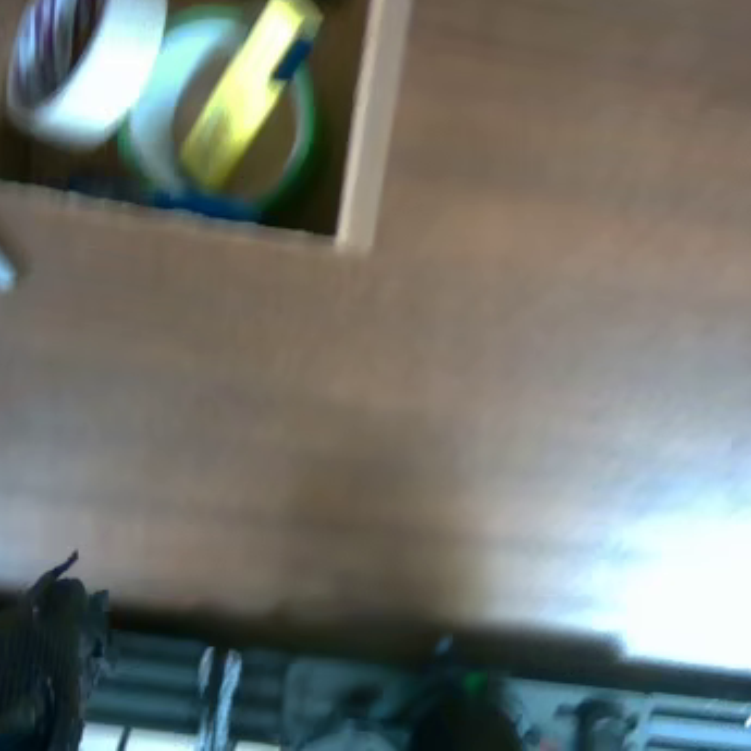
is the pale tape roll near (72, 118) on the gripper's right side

No

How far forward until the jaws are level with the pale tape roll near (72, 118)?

Approximately 0.263 metres

